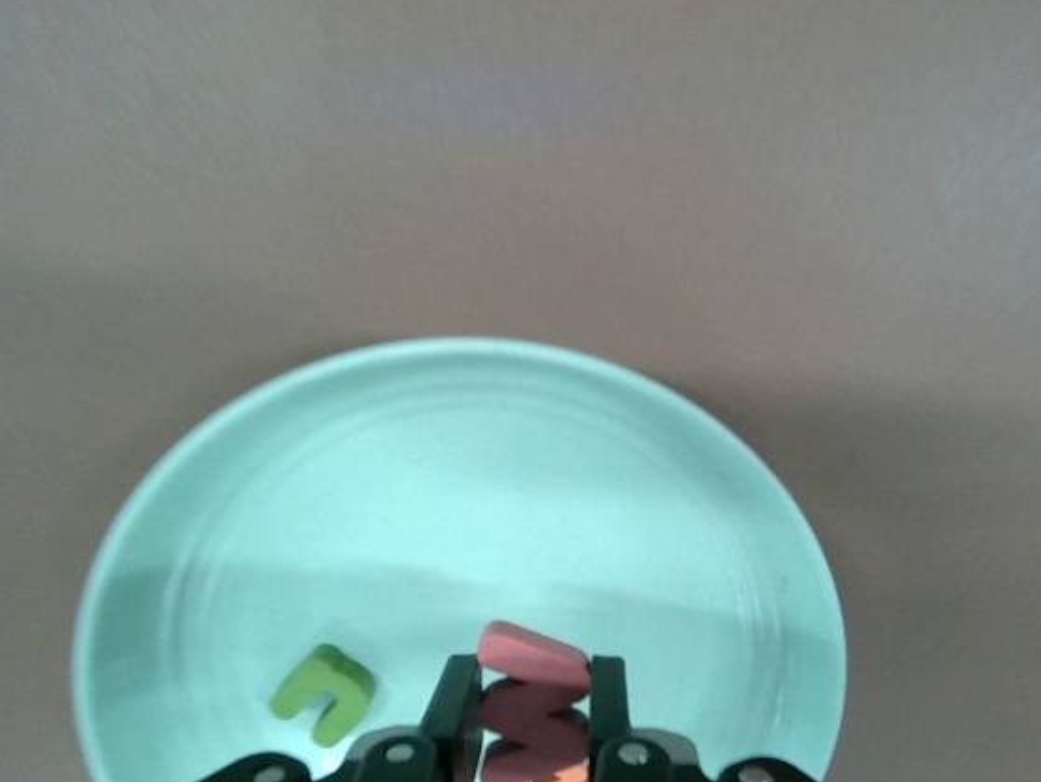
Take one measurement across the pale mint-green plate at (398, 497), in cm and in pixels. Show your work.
Physical size ~ 17.7 cm
Opposite edges: (87, 590), (817, 545)
Apparent size = sqrt((817 - 87)**2 + (590 - 545)**2) = 731 px
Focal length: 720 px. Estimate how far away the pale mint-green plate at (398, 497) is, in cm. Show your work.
Distance from the camera = focal length * physical size / apparent size = 720 * 17.7 / 731 = 17.4 cm
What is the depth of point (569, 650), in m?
0.155
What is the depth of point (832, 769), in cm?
22.9
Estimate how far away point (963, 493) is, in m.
0.208
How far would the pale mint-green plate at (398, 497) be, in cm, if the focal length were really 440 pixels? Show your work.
Distance from the camera = focal length * physical size / apparent size = 440 * 17.7 / 731 = 10.7 cm
